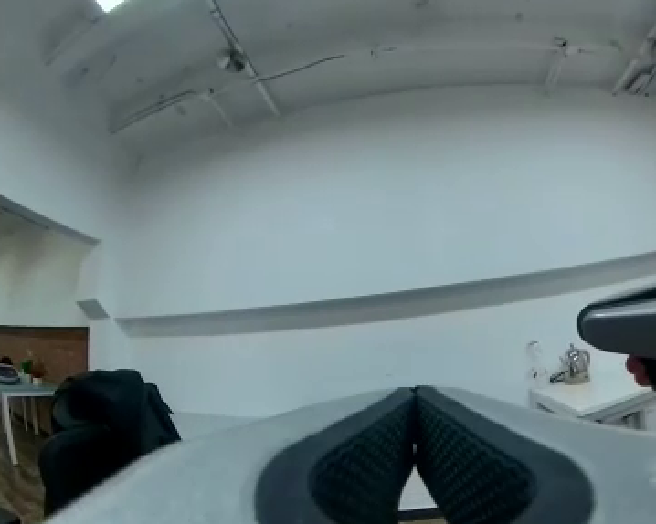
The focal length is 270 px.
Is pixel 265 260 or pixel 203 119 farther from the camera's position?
pixel 203 119

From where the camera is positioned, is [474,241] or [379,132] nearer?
[474,241]

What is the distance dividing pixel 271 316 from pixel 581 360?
81.24 inches

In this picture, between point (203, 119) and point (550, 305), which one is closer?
point (550, 305)

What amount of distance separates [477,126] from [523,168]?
0.484 meters

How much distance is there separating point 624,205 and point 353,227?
2.008 m

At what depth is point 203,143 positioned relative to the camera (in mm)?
2512

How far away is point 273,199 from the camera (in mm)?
2070

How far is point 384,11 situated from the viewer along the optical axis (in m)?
1.470

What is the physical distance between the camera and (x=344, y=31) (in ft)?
5.438

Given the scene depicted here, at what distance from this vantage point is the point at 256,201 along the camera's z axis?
211.3 centimetres

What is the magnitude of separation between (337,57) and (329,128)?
540 millimetres

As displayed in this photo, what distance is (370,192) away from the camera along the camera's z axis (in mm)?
1841

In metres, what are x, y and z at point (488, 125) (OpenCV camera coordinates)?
(1.151, -1.061, 1.699)

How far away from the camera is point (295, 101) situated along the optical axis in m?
2.202

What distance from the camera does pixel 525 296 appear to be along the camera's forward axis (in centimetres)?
146.5

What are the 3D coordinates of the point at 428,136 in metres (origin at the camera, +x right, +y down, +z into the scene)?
(0.695, -0.941, 1.822)

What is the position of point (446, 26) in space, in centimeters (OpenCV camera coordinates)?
(71.6, -169.0, 146.4)

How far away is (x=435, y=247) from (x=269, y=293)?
44.16 inches

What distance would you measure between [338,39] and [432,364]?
2.352 meters

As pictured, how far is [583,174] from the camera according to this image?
1.374m
